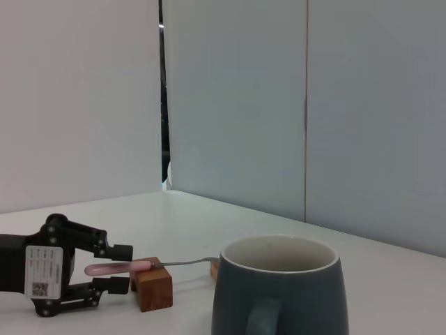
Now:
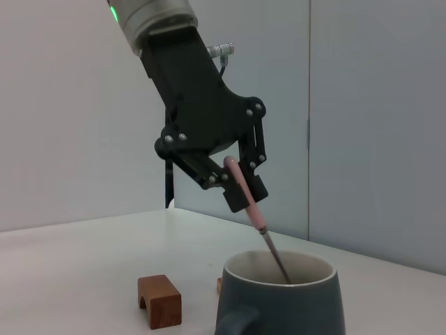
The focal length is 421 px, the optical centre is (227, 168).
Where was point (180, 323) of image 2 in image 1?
[171, 305]
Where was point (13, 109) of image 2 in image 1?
[3, 89]
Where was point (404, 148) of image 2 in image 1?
[403, 126]
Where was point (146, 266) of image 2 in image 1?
[140, 249]
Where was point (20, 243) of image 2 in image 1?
[13, 226]
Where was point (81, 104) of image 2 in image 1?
[74, 84]
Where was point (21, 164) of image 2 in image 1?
[13, 146]
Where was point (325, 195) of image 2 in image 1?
[322, 176]
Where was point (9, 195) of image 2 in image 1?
[2, 178]
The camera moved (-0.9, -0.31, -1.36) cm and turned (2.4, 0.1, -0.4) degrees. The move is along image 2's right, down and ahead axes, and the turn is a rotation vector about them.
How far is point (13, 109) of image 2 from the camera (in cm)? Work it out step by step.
Match in image 1: (3, 89)
Lens distortion: small
With the camera's turn undone = (3, 89) rotated by (-2.4, -0.1, 0.4) degrees = (4, 106)
Disparity in x = 4 - 13 = -9 px, too small to triangulate
Depth ~ 78.1 cm
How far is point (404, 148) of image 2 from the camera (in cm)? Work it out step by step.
Match in image 1: (403, 126)
Lens distortion: small
With the camera's turn undone = (403, 126) rotated by (-2.4, -0.1, 0.4) degrees = (402, 145)
Disparity in y = 145 - 148 = -3 px, too small to triangulate
Depth ~ 58.3 cm
